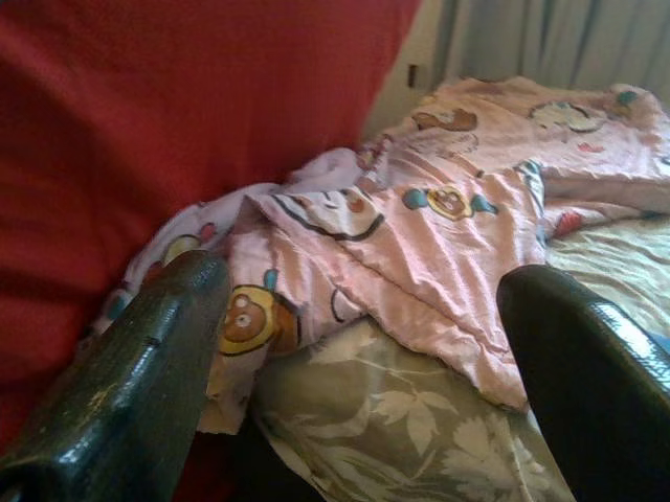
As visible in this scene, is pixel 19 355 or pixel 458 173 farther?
pixel 458 173

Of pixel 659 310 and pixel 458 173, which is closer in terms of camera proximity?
pixel 659 310

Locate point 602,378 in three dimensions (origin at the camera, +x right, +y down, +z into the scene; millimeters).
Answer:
(41, 19, 64)

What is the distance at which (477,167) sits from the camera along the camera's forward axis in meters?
0.806

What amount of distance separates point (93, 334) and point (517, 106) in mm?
1116

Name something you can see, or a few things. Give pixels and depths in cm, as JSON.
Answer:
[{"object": "red cushion", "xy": [158, 116], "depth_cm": 41.6}, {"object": "pink blanket", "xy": [419, 229], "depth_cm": 54.8}]

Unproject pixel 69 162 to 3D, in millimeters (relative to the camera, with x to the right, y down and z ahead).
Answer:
(-223, -76, 353)

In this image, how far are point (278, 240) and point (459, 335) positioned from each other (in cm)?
22.1

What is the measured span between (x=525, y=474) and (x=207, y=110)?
0.488m

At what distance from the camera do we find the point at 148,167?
1.455 feet

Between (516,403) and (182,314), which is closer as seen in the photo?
(182,314)

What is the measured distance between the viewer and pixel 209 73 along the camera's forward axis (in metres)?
0.442

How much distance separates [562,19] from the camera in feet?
4.198

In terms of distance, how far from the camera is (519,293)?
8.9cm

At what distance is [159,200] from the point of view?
1.633 feet

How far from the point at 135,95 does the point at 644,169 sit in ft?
2.944

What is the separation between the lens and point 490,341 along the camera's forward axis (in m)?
0.426

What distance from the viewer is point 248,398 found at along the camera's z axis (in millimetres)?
475
